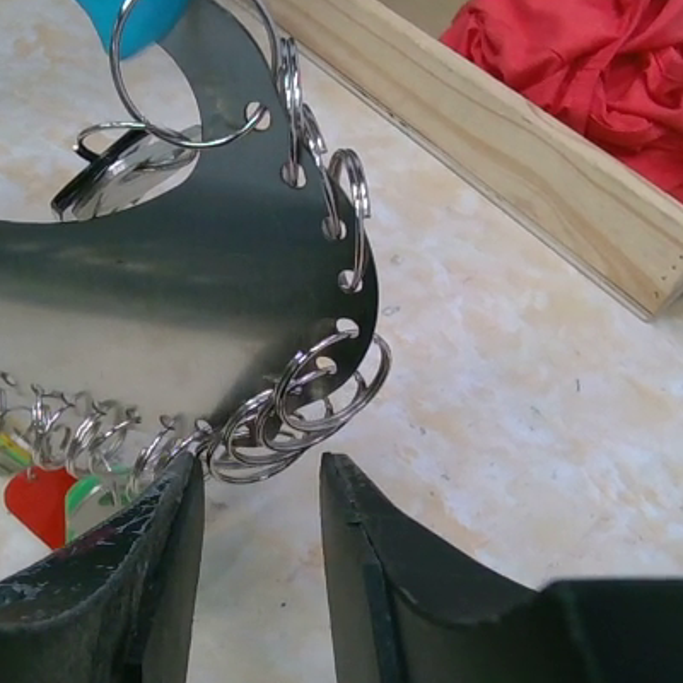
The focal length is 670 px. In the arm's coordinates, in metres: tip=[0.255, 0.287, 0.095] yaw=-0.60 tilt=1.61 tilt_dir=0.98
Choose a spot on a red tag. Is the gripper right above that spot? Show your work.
Red tag: at (35, 497)
Where the gripper would land: (224, 616)
Gap right in the picture ≈ -0.061 m
Gap up in the picture ≈ 0.024 m
Picture right, in the arm's axes = (cos(yaw), sin(yaw)) = (cos(-0.60), sin(-0.60)) = (0.825, -0.565)
Picture up, in the arm's axes = (-sin(yaw), cos(yaw)) = (0.565, 0.825)
Move = gap right * picture right + gap up * picture up = -0.061 * (0.825, -0.565) + 0.024 * (0.565, 0.825) = (-0.037, 0.054) m
New position = tip + move = (0.255, 0.287) + (-0.037, 0.054) = (0.218, 0.341) m
Distance to move = sqrt((-0.037)^2 + 0.054^2) = 0.065 m
Lined up (within 0.02 m)? 0.065 >= 0.02, so no
